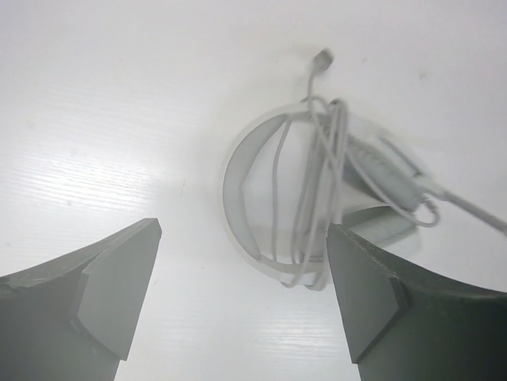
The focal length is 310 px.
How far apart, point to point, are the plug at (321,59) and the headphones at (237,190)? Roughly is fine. 18 cm
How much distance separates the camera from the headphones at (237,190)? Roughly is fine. 30 cm
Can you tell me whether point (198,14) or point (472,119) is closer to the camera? Point (198,14)
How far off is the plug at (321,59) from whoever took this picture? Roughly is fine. 35 cm
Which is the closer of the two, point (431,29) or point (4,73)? Point (4,73)
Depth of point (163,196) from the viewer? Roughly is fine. 32 cm
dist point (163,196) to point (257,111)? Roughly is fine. 13 cm
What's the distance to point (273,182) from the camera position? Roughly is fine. 34 cm
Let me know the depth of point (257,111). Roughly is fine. 34 cm
